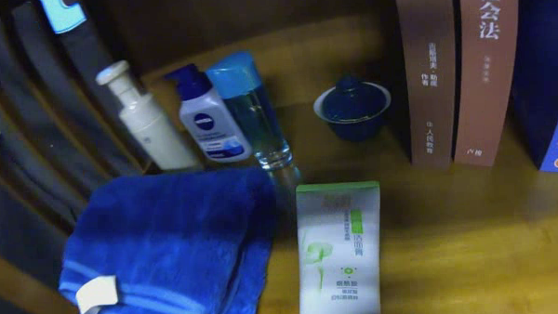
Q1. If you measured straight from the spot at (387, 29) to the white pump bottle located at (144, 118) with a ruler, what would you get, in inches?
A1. 11 in

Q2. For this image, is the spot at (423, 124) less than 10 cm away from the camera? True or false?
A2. false

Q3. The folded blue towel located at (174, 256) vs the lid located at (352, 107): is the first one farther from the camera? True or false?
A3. false

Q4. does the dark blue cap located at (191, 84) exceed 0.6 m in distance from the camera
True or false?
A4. false

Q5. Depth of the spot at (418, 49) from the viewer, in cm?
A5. 17 cm

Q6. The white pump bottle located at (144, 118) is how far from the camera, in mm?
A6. 289 mm

